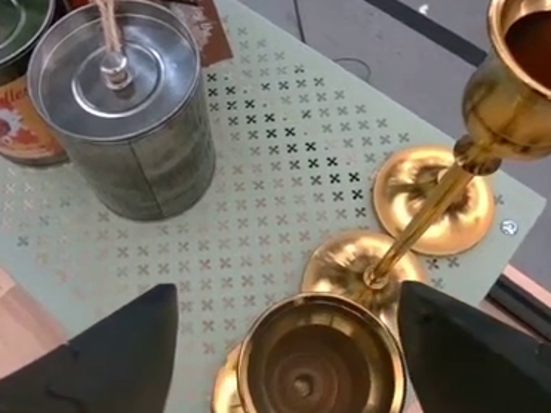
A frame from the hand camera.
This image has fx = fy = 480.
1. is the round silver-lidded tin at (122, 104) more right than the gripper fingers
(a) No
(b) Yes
(a) No
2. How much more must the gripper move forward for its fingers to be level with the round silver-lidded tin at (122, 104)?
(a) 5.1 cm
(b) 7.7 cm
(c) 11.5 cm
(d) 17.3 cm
(c) 11.5 cm
